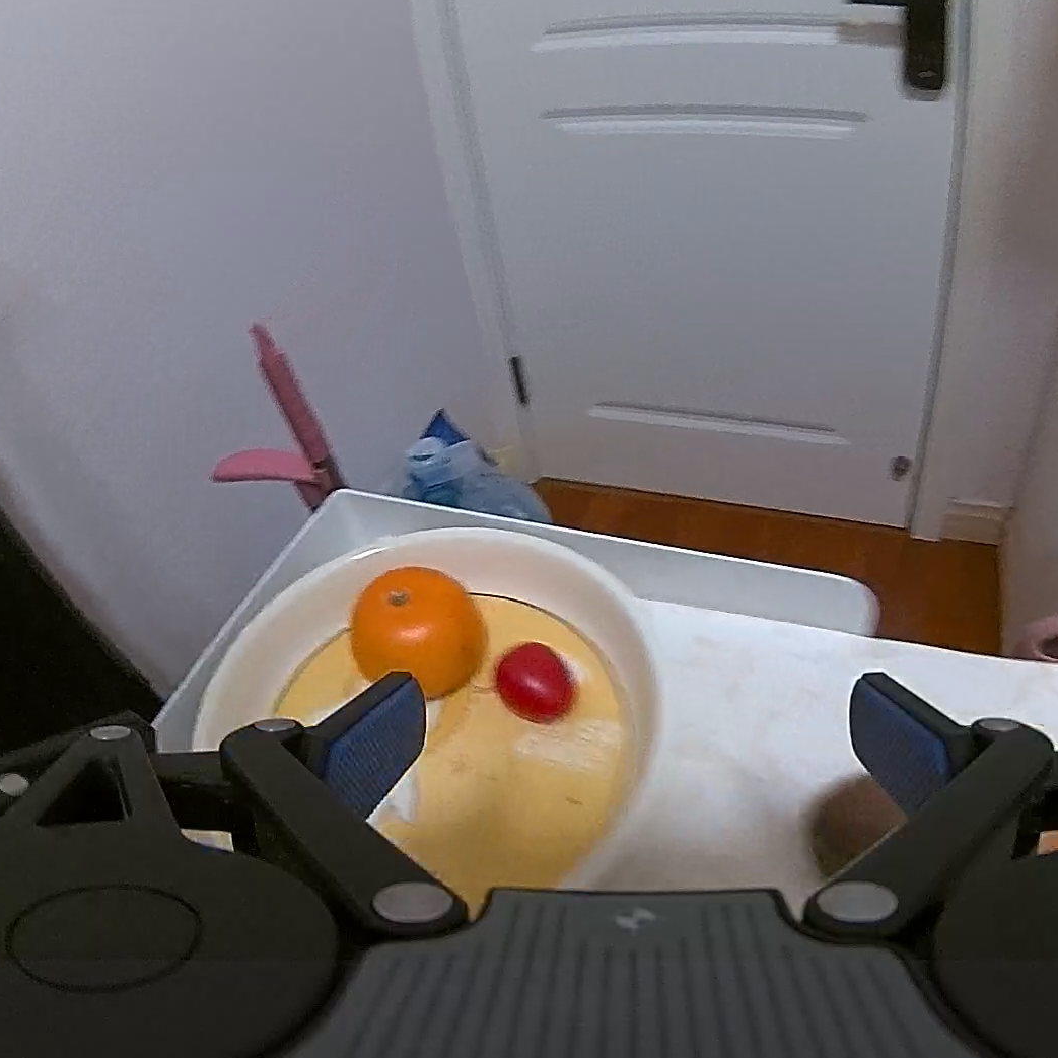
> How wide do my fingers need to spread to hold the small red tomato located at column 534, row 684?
1.2 in
